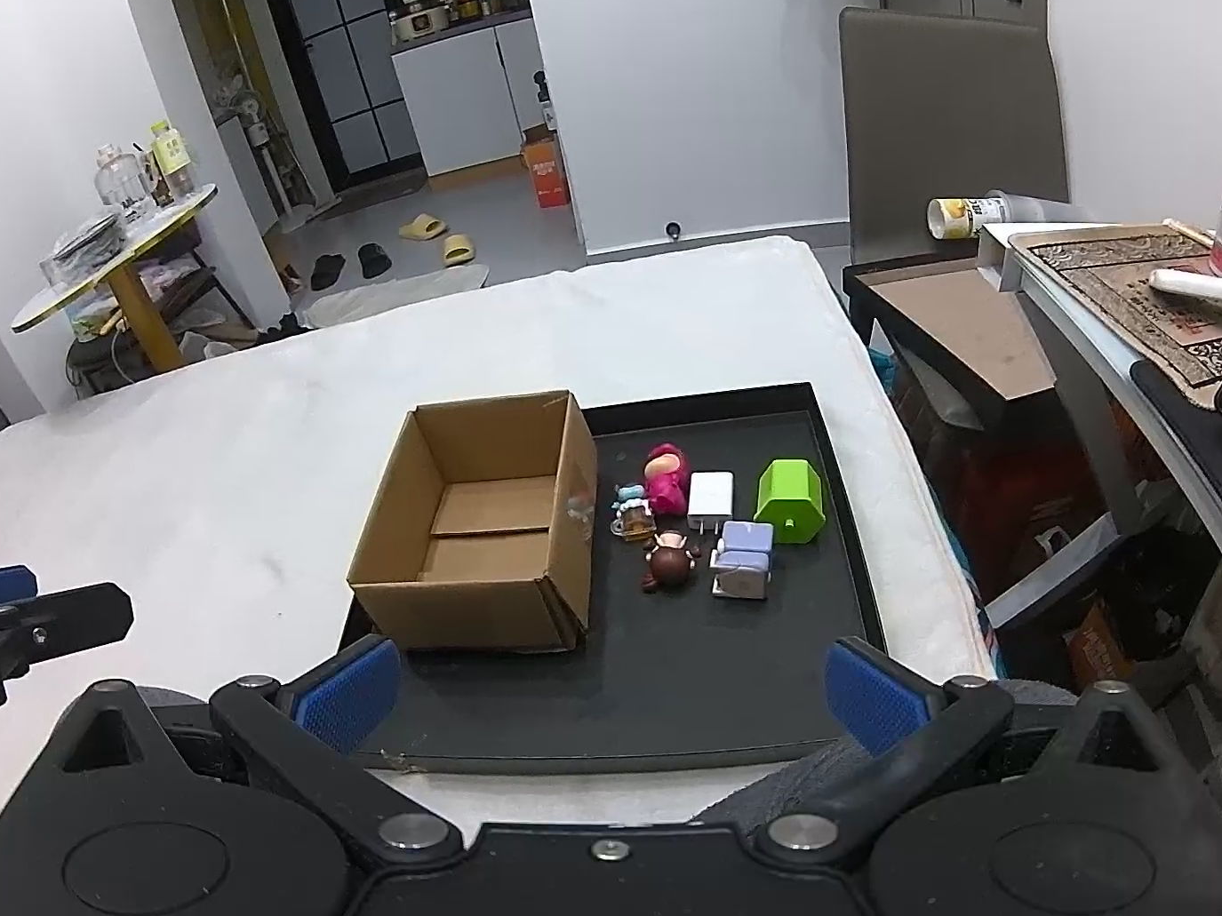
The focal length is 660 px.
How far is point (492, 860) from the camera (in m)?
0.053
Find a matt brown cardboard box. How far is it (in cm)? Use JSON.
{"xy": [484, 535], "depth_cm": 53.4}
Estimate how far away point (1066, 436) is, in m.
0.528
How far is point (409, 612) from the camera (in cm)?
41.4
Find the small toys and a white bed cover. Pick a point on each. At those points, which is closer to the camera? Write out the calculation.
Small toys: at (789, 501), depth ~ 45.5 cm
White bed cover: at (235, 445), depth ~ 74.1 cm
Depths: 45.5 < 74.1
Answer: small toys
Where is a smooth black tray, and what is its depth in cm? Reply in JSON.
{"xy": [681, 694], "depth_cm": 41.5}
